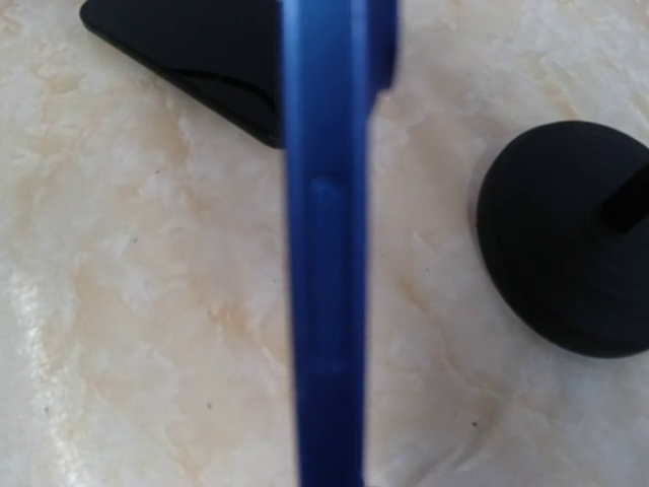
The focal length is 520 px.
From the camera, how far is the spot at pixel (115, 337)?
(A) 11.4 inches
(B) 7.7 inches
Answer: (B)
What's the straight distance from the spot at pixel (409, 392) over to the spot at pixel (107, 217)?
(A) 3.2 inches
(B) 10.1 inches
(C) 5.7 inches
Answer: (C)
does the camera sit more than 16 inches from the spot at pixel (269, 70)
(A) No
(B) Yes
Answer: (A)
